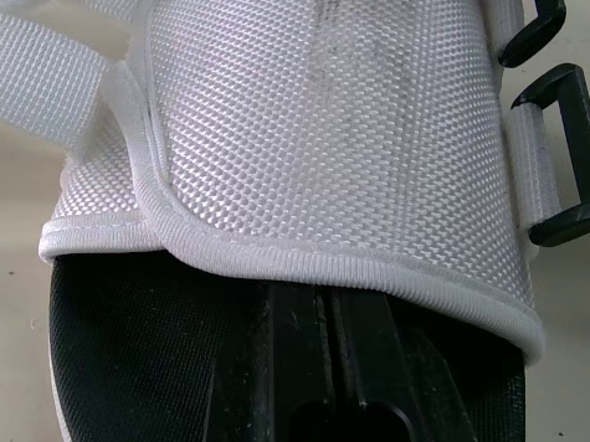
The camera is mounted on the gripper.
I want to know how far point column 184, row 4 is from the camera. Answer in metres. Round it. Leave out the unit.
0.11
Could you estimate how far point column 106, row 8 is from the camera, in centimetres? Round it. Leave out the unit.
13
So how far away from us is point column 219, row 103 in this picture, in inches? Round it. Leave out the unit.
4
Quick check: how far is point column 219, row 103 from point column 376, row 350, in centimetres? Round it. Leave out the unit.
6
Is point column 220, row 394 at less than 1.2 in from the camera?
nope
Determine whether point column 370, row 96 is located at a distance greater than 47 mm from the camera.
yep
